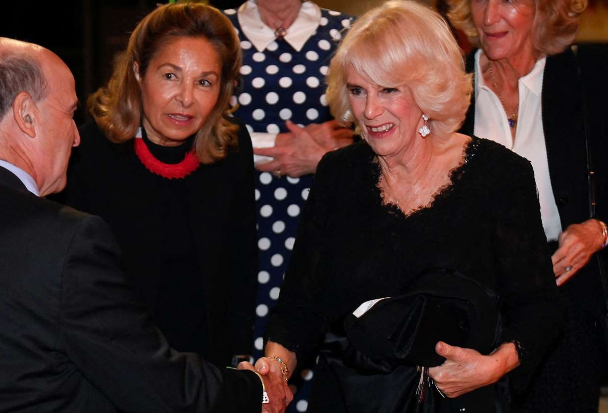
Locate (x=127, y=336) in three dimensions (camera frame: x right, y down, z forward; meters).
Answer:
(-0.39, 0.29, 2.08)

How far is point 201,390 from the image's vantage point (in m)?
2.25

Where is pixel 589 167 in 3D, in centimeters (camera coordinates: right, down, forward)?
(92, -12, 307)

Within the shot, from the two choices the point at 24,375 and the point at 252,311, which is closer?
the point at 24,375

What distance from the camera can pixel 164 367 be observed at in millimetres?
2152

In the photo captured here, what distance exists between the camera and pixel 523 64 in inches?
128

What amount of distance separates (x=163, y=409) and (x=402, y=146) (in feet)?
3.23

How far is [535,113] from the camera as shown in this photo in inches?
125

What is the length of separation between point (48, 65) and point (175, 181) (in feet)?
3.39

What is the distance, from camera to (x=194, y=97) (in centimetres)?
306

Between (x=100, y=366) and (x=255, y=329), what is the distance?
1.76 meters

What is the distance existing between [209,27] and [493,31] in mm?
959

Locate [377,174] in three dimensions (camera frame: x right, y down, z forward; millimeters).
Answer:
(211, -91, 2720)

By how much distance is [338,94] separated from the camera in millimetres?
2771

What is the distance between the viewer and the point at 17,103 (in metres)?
2.06

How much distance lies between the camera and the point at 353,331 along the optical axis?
7.83ft

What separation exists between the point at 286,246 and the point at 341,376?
1.32 meters

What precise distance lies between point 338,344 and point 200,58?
112 cm

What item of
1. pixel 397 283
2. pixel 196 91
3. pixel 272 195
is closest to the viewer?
pixel 397 283

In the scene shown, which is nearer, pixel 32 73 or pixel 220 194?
pixel 32 73

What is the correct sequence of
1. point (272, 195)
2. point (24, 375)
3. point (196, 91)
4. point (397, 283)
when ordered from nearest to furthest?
point (24, 375), point (397, 283), point (196, 91), point (272, 195)

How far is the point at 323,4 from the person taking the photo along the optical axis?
7.06 meters
